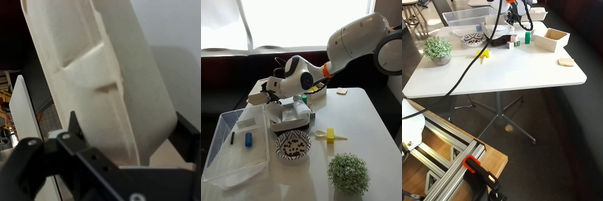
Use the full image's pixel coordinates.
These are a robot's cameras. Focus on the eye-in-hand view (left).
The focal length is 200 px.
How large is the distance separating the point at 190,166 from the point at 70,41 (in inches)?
7.40

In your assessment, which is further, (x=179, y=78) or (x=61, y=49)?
(x=179, y=78)

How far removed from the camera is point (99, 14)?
0.380ft

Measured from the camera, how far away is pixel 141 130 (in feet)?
0.40

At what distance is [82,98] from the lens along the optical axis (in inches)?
5.16

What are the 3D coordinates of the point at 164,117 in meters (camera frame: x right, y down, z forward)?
(0.042, 0.011, 0.138)

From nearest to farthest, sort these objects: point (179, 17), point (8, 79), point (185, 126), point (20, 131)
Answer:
point (185, 126) < point (179, 17) < point (20, 131) < point (8, 79)

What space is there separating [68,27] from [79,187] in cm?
9.3

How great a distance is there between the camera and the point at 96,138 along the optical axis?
13.1 centimetres

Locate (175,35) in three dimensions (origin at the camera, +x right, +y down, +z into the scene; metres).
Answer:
(0.076, -0.066, 0.216)

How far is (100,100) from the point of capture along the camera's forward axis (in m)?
0.12

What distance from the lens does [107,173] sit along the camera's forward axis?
8.4 cm

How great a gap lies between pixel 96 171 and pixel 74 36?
8.2cm

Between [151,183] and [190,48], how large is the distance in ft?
0.52

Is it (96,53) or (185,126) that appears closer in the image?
(96,53)

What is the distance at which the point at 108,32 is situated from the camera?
11.6cm

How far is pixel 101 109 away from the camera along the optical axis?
0.12 m
